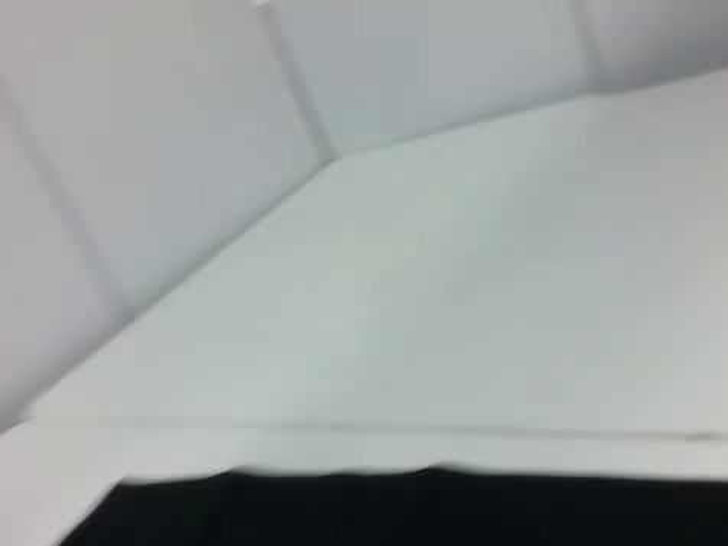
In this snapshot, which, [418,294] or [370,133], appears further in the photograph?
[370,133]

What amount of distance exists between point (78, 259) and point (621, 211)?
619 mm

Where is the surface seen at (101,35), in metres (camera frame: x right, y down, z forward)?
(-0.305, -0.275, 1.087)

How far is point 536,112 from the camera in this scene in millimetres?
1125

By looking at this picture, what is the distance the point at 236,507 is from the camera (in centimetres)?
60.4

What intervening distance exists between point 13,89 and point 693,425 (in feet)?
2.65

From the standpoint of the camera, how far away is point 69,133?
105.9 cm

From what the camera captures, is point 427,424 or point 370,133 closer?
point 427,424

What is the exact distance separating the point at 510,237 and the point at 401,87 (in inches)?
18.04

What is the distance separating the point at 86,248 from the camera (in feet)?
3.53

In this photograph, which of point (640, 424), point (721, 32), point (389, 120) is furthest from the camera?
point (389, 120)

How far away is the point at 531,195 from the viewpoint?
0.89m

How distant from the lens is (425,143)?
122.1 cm

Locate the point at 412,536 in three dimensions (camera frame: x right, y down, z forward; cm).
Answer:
(2.6, 14.3, 50.1)

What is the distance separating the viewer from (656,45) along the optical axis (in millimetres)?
1026

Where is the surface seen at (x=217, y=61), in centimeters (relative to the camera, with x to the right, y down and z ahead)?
(-18.8, -27.2, 120.5)

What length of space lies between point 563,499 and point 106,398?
21.68 inches

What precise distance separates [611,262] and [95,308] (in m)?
0.64

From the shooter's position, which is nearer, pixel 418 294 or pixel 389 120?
pixel 418 294

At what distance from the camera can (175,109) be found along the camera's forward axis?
116.1cm

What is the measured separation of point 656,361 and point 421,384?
0.17 metres

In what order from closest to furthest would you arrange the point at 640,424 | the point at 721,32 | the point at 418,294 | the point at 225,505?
the point at 640,424, the point at 225,505, the point at 418,294, the point at 721,32

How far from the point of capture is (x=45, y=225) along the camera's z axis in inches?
40.94
